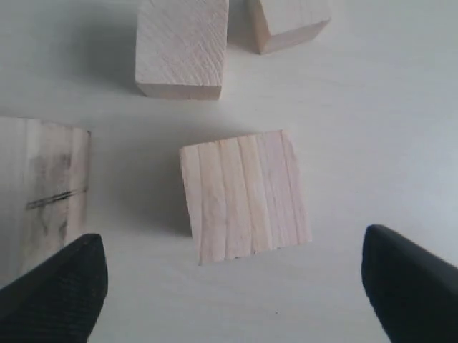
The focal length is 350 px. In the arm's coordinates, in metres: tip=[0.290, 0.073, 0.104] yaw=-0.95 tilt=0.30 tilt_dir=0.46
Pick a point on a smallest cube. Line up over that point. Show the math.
Smallest cube: pixel (244, 187)
Going straight down, the gripper lands at: (223, 218)
Error right in the picture: about 0.010 m
Error up in the picture: about 0.016 m
Picture right, in the arm's axes = (cos(yaw), sin(yaw)) = (cos(-0.95), sin(-0.95)) = (0.582, -0.813)
Picture up, in the arm's axes = (-sin(yaw), cos(yaw)) = (0.813, 0.582)
Move = error right * picture right + error up * picture up = 0.010 * (0.582, -0.813) + 0.016 * (0.813, 0.582) = (0.019, 0.001) m
New position = tip + move = (0.290, 0.073) + (0.019, 0.001) = (0.309, 0.074) m
Distance to move = sqrt(0.019^2 + 0.001^2) = 0.019 m
Lined up before moving (within 0.02 m)? 0.019 < 0.02, so yes
